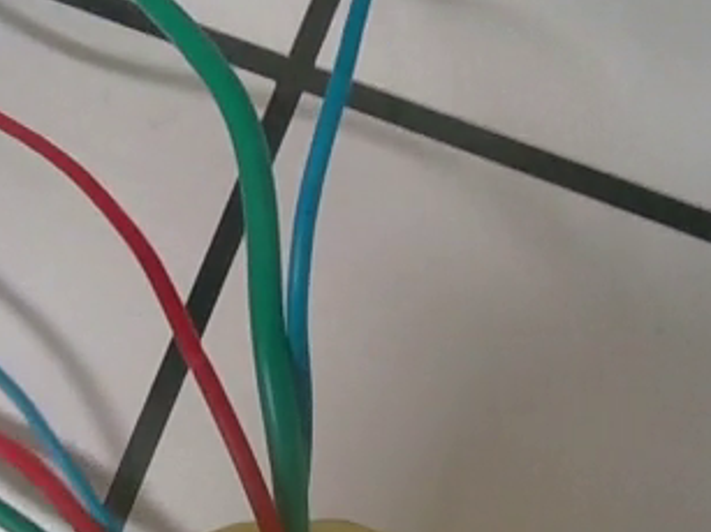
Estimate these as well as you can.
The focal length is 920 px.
Where along the depth axis is the surface at (126, 91), counting from the camera, in m? Tell me briefly.

Depth: 0.128 metres.

distance from the surface at (367, 442) to the surface at (392, 89), in m? Answer in a sentence.

My estimate is 0.048 metres.

Between the surface at (431, 341) and the surface at (8, 278), what's the distance, in m? Tell me briefly.

approx 0.061 metres

How far does the surface at (392, 89) lie from the point of view of this shot, in m? Tell me briefly.

Roughly 0.125 metres from the viewpoint.

Guess how far the surface at (186, 429) is from the lens. In m, please. Tell me briefly.

0.125 metres.

the depth at the surface at (367, 442), in m? Tell me briefly.

Estimated at 0.123 metres.

how far away is the surface at (598, 102) from the camera in this shot
In m, please. Tell me briefly.

0.123 metres, roughly.

